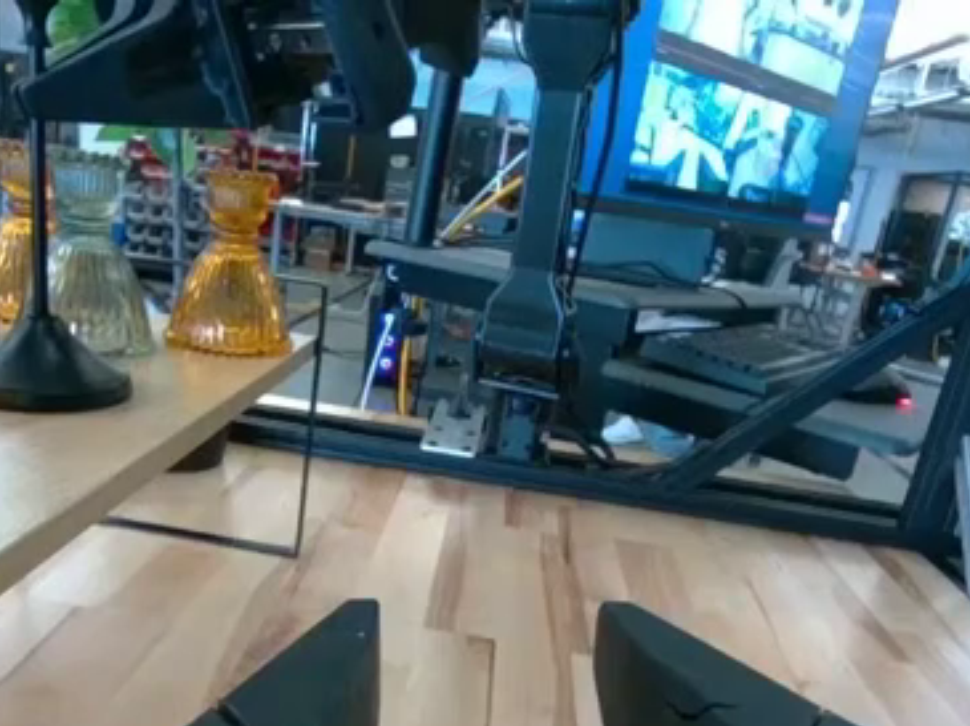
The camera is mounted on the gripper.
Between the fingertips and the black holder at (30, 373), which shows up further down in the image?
the fingertips
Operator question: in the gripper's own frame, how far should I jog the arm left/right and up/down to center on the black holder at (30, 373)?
left by 197 mm, down by 35 mm
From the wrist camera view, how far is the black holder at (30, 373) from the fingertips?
about 370 mm
